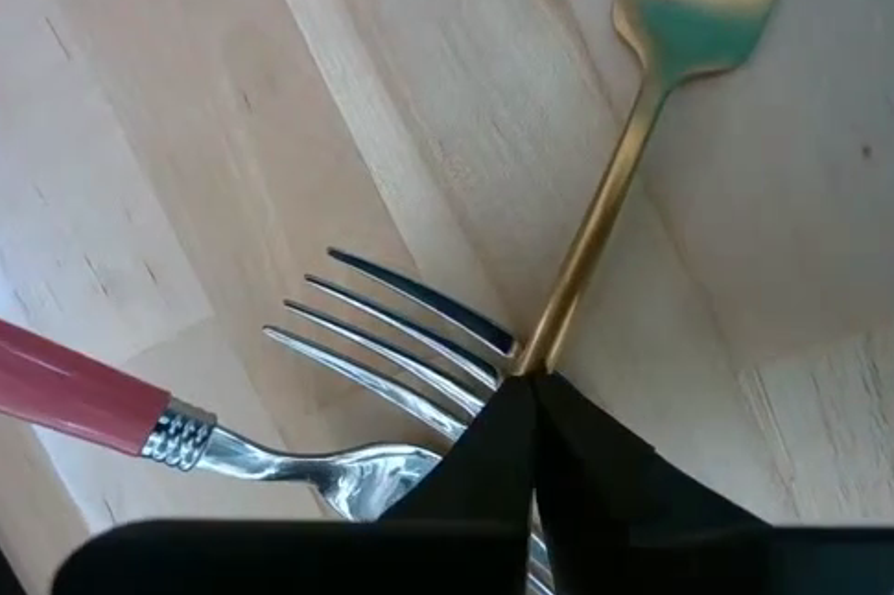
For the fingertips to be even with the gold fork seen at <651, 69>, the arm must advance 1.2 cm.
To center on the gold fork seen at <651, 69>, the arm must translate right.
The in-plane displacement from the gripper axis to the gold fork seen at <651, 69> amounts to 2.0 cm right and 5.7 cm up.
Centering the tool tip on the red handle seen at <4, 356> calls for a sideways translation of 7.6 cm left.
